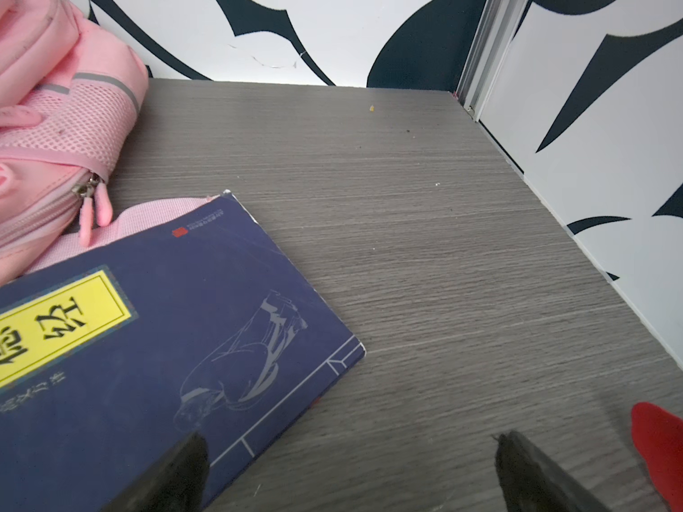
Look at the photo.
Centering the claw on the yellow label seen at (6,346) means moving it 0.152 m to the left and 0.007 m up.
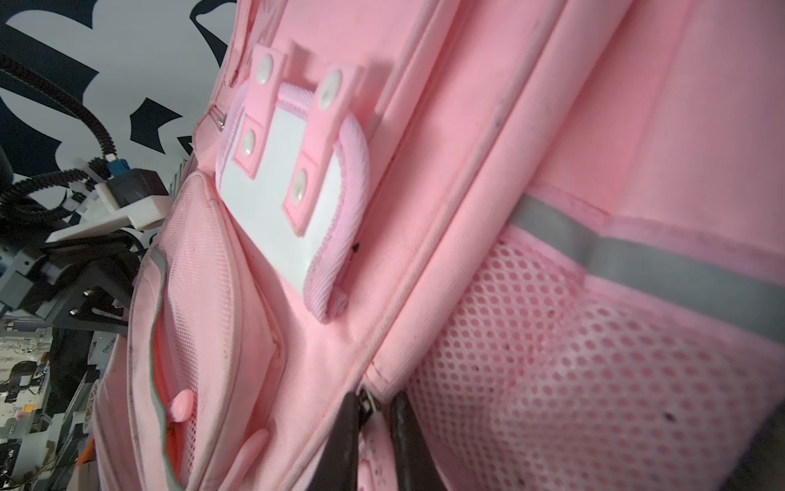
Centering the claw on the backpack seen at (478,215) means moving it 0.020 m to the right and 0.063 m up.
